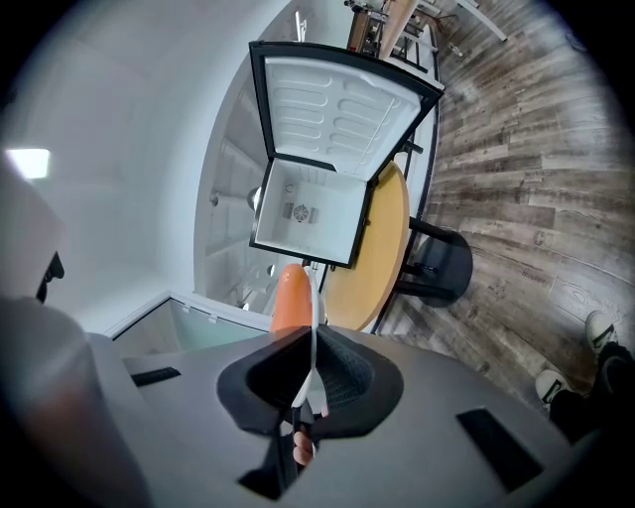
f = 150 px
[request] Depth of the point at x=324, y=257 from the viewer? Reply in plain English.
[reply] The point at x=324, y=257 has a depth from the camera of 65.2cm.
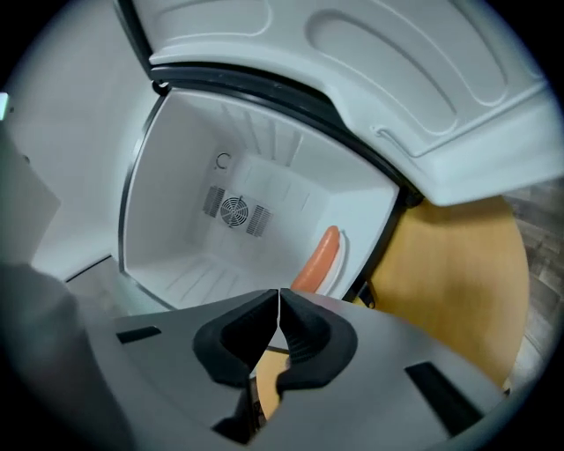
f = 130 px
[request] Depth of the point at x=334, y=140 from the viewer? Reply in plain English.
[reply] The point at x=334, y=140 has a depth from the camera of 15.8cm.
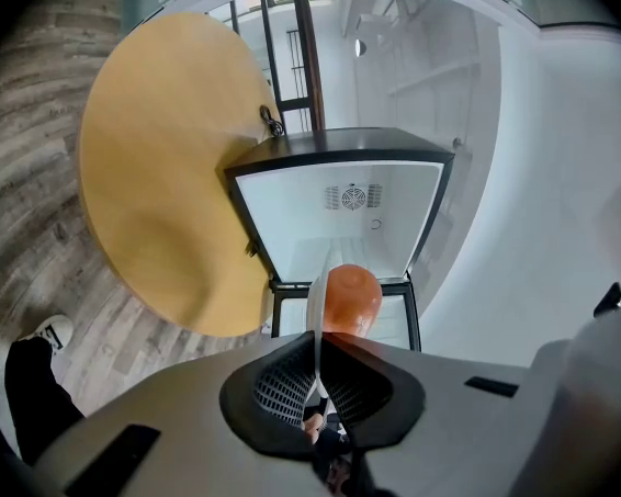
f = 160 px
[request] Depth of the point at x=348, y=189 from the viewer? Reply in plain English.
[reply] The point at x=348, y=189 has a depth from the camera of 53.2cm.
